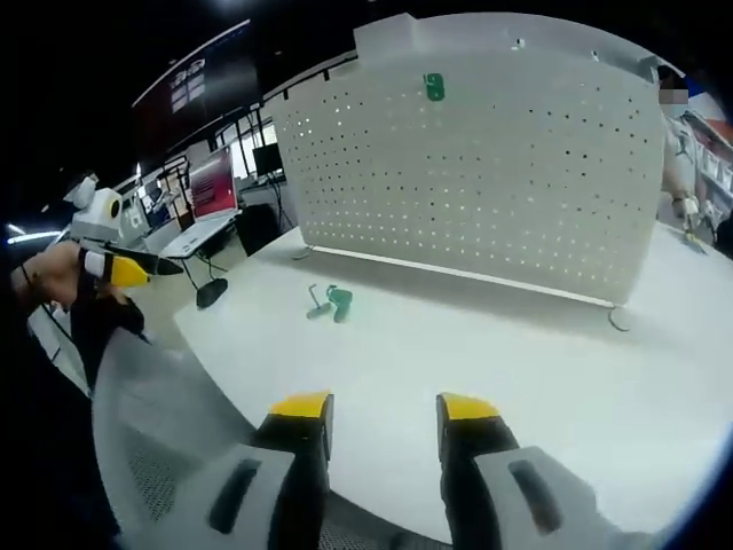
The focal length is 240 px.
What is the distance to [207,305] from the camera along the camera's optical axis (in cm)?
45.9

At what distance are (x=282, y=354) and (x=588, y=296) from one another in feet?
1.637

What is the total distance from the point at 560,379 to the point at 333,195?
0.493m

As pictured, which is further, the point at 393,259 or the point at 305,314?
the point at 393,259

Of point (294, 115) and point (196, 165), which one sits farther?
point (196, 165)

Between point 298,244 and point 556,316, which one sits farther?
point 298,244

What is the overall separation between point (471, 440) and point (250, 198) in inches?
124.18

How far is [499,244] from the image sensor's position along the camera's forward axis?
34.8 centimetres

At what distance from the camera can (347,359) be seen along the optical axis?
0.306 metres

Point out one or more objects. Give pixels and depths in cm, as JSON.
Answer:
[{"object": "upright pegboard", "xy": [481, 172], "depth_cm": 29.9}]

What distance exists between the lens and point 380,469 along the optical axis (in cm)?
18.2

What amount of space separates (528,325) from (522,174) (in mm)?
212

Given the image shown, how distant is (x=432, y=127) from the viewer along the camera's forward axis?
0.965 ft

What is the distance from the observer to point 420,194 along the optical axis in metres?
0.370

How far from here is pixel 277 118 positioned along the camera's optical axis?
408mm

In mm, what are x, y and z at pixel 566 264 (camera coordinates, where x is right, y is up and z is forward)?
(287, 28, 297)

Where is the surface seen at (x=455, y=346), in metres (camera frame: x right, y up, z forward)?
(0.095, -0.083, 0.295)

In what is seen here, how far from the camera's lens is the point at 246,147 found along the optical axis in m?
4.523
